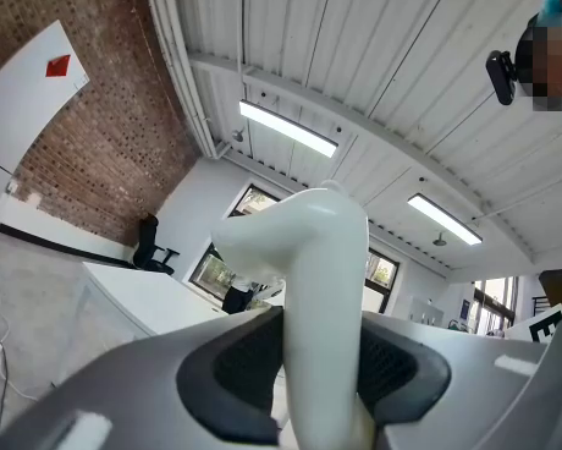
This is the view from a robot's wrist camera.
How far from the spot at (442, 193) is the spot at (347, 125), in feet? Roughly 4.9 ft.
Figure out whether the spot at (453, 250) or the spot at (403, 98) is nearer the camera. The spot at (403, 98).
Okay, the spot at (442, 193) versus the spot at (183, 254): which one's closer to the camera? The spot at (442, 193).
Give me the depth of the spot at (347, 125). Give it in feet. Roughly 5.1 ft.
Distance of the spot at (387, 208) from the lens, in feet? Roughly 8.7 ft.
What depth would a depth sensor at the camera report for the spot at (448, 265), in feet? Roughly 9.9 ft.
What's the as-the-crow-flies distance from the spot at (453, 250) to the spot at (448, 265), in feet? Roughly 2.8 ft.
